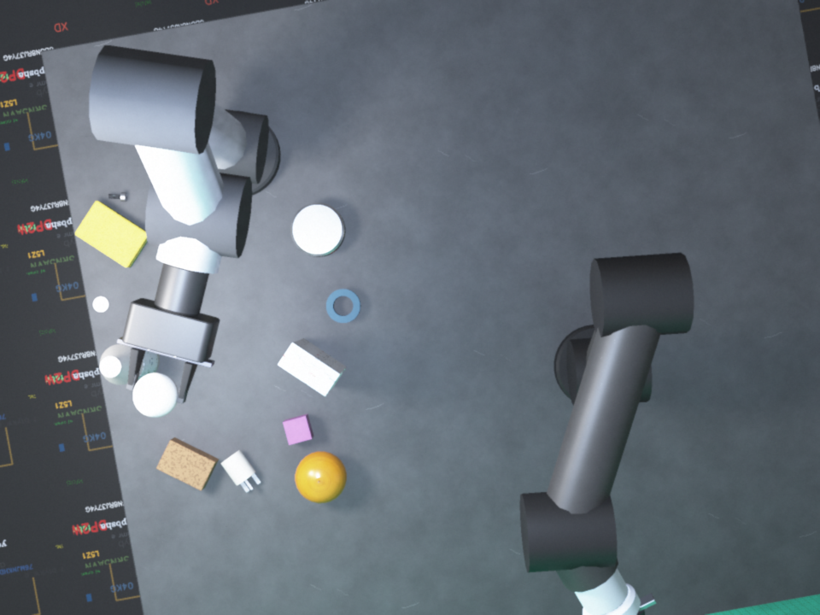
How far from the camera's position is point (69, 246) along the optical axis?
8.410 feet

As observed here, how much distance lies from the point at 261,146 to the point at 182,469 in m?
0.524

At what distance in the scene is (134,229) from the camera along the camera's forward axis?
5.846 feet

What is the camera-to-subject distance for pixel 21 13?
2.560 m

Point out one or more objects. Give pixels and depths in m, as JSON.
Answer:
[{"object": "bottle", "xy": [120, 361], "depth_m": 1.633}, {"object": "coin", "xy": [101, 304], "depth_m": 1.807}]

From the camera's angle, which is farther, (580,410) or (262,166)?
(262,166)

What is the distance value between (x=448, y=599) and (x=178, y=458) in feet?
1.592

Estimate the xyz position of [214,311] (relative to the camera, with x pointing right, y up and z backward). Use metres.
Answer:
(-0.313, -0.006, -1.810)

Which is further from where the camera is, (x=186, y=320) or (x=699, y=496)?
(x=699, y=496)

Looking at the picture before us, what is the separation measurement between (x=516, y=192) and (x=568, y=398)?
34.1cm

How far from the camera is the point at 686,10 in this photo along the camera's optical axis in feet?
5.926

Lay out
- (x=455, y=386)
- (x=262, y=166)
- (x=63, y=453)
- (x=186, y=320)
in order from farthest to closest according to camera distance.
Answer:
(x=63, y=453), (x=455, y=386), (x=262, y=166), (x=186, y=320)

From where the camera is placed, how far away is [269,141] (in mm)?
1773

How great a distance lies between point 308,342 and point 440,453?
0.909 ft

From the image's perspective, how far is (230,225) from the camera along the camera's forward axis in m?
1.365

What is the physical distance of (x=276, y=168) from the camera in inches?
70.10

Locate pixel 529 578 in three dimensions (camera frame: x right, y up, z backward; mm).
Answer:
(191, -436, -1813)

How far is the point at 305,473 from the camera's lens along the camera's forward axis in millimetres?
1743
